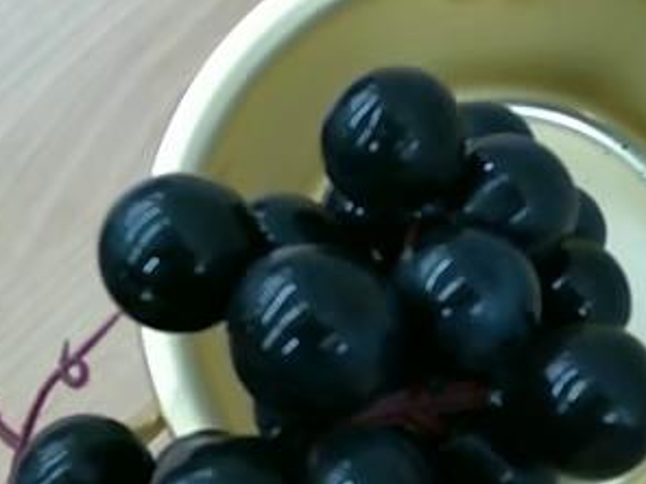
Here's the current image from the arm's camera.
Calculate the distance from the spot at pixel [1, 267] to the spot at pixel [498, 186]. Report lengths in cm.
About 21 cm.
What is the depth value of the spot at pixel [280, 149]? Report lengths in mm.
About 225 mm.
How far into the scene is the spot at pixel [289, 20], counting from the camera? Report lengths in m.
About 0.20 m.
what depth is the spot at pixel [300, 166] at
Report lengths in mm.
About 236 mm.
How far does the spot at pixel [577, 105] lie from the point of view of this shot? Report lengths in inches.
About 10 in.
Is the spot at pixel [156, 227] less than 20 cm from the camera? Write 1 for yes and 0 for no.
1
